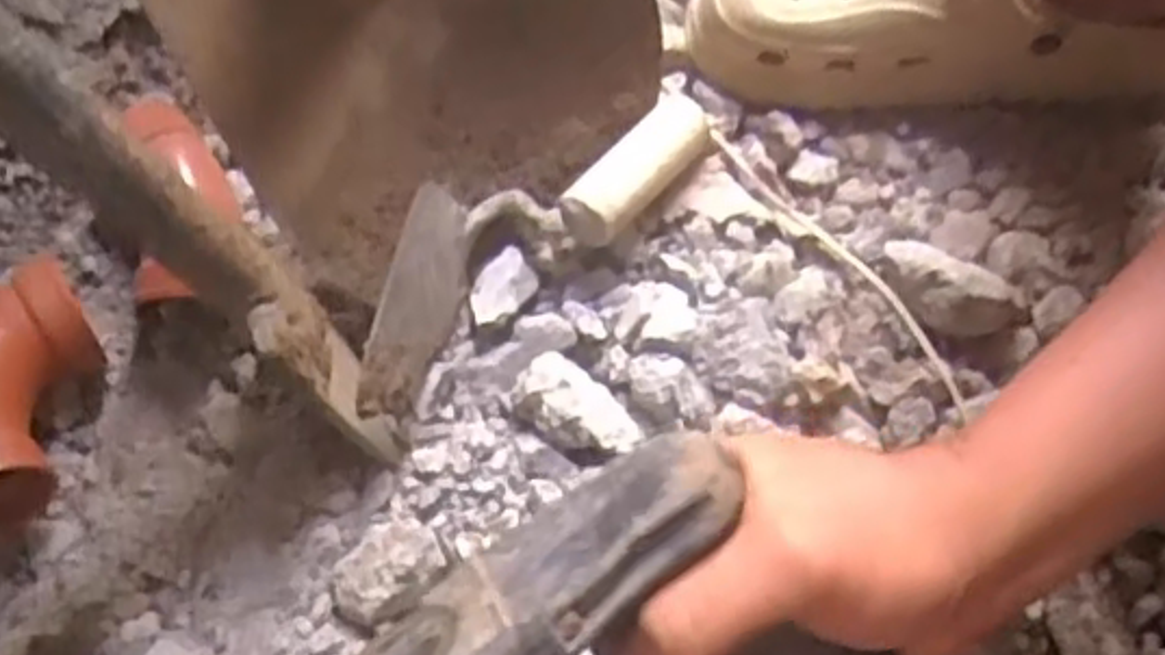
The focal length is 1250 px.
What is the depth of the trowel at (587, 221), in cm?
60.8
